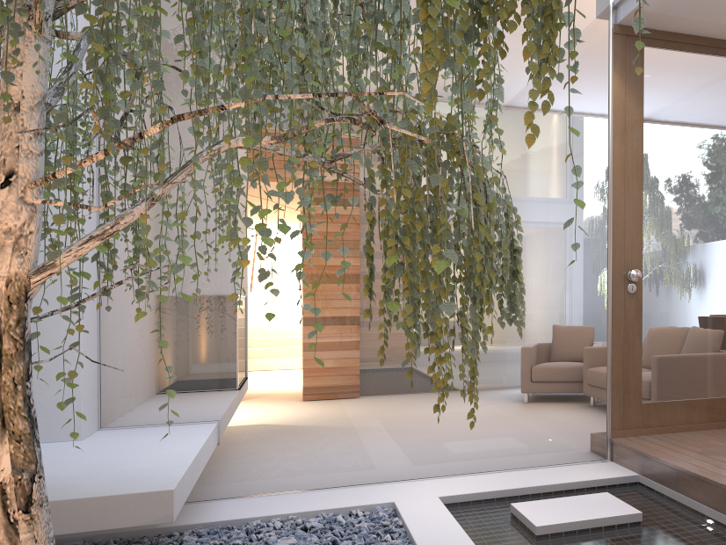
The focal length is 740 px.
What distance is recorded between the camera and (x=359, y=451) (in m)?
4.02

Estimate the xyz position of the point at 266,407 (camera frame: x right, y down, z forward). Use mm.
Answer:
(-451, 681, 3995)

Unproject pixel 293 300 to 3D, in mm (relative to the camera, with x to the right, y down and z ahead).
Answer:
(-333, 144, 4031)

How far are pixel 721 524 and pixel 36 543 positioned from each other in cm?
254

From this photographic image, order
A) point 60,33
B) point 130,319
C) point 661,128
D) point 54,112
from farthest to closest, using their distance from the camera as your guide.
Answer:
point 661,128 > point 130,319 > point 54,112 > point 60,33

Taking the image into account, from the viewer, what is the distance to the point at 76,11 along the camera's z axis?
1123 millimetres

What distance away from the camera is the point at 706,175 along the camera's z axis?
4.27m

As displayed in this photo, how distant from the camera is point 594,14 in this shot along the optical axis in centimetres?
425

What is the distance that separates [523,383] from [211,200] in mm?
1858

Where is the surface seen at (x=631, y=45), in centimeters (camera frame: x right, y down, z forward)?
(152, -137, 425)

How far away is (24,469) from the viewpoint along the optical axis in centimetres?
165

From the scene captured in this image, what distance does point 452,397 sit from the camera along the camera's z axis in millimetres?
4072

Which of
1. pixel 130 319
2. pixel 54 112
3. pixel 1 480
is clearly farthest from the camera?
pixel 130 319

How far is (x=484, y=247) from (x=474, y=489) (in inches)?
94.9

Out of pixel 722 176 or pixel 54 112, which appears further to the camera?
pixel 722 176

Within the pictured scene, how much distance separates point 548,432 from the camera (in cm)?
411

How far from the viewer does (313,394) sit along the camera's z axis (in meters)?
4.01

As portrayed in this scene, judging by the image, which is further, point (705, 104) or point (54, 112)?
point (705, 104)

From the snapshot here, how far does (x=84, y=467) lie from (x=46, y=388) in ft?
2.44

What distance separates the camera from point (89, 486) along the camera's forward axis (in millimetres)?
2663

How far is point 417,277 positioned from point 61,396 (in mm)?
2034

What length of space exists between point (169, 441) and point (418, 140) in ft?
7.26
